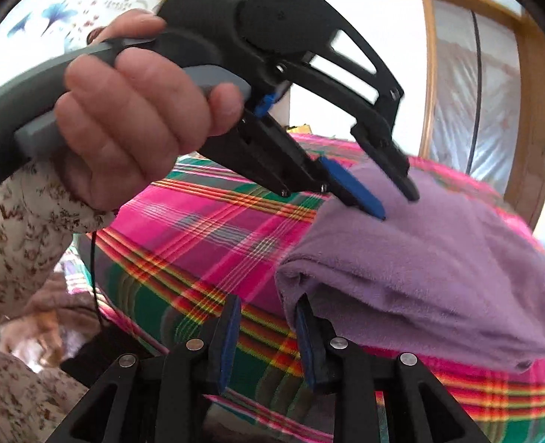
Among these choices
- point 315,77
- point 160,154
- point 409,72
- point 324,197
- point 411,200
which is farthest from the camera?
point 409,72

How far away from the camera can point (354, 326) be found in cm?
11.8

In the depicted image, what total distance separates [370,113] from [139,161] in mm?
110

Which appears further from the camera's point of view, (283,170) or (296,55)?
(283,170)

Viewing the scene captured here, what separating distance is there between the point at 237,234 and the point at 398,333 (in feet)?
0.513

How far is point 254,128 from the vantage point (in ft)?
0.418

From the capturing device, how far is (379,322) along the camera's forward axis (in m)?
0.114

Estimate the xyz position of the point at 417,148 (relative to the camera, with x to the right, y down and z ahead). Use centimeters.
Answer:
(92.7, -48.4, 121.4)

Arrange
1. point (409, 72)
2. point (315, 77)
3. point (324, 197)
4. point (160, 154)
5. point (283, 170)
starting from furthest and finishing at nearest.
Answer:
point (409, 72) → point (324, 197) → point (283, 170) → point (315, 77) → point (160, 154)

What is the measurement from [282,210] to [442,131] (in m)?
1.717

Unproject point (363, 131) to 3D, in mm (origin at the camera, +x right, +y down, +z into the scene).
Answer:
(49, -49, 111)

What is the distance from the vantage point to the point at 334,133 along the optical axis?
147.5cm

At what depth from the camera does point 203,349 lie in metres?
0.070

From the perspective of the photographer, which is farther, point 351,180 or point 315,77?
point 351,180

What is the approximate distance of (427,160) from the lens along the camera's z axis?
0.579 m

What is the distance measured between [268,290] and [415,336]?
10.0cm

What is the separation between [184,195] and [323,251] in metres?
0.236

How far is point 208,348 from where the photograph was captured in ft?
0.238

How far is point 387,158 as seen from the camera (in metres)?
0.114

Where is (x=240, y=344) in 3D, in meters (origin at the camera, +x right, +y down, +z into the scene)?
(-0.017, 0.066, 0.111)

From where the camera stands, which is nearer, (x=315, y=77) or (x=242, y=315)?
(x=315, y=77)

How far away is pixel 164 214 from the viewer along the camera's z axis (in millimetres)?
248
